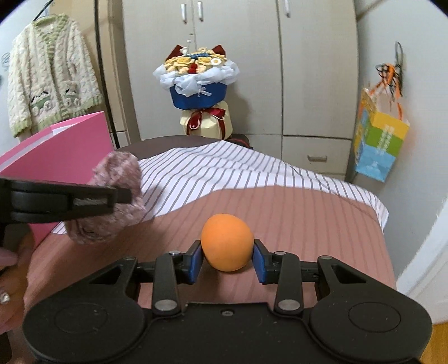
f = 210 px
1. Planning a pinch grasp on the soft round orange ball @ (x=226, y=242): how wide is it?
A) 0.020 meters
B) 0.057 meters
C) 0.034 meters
C
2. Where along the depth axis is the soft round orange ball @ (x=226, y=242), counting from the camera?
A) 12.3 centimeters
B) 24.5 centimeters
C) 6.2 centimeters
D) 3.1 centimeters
A
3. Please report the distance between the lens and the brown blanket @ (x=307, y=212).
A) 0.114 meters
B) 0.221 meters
B
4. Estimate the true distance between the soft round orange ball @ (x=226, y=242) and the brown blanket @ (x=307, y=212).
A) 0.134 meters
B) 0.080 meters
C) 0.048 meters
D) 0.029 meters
A
